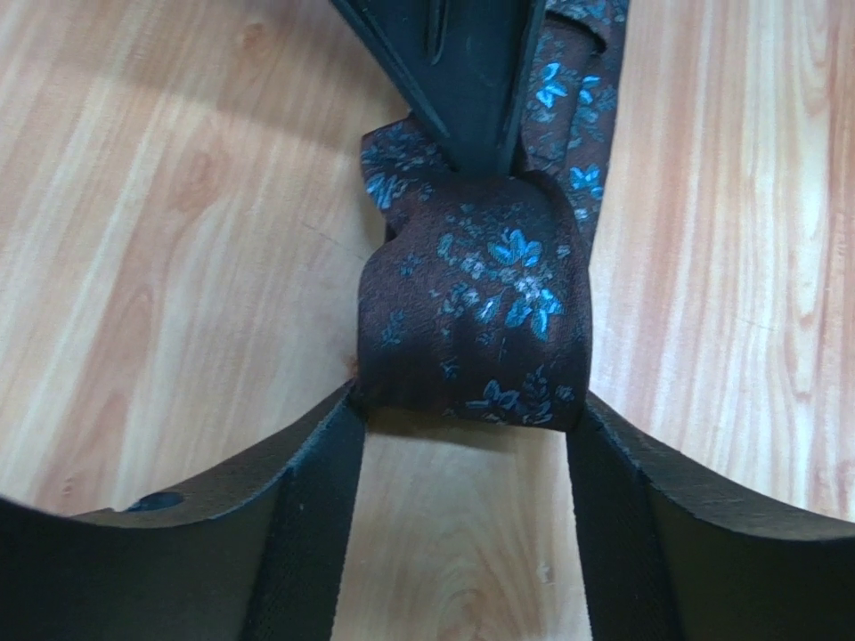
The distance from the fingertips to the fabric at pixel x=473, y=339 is 31 mm.
